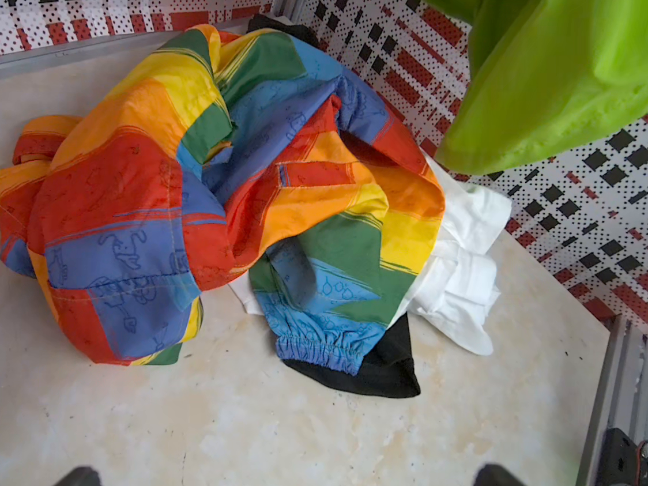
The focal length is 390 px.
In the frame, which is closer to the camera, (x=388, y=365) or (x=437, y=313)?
(x=388, y=365)

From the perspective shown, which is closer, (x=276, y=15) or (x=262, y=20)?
(x=262, y=20)

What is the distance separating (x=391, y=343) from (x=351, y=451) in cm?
10.5

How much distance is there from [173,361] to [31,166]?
18.7 cm

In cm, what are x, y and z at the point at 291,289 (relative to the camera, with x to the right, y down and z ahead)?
(-3.0, 4.0, 34.6)

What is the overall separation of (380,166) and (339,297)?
0.478ft

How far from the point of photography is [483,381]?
45.5 cm

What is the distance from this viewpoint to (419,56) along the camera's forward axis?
0.65 m

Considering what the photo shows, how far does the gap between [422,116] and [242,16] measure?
1.128ft

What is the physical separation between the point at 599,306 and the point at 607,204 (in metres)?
0.16

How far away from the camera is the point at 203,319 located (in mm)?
341

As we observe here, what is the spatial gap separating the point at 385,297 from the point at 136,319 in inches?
8.30

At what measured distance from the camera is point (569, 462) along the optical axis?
1.475 feet

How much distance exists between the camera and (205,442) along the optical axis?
290mm

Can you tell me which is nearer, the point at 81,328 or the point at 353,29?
the point at 81,328

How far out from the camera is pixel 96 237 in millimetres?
214

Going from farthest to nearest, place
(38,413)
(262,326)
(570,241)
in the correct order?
(570,241) > (262,326) > (38,413)

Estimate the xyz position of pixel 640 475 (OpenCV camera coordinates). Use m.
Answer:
(0.356, 0.249, 0.462)

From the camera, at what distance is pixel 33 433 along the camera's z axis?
0.24 m

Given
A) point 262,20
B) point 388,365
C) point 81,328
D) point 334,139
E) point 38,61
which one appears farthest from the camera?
point 262,20

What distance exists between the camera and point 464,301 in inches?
18.17

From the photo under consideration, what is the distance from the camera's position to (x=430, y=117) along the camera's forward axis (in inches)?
26.73

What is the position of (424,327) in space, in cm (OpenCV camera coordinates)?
(11.3, 9.3, 45.7)
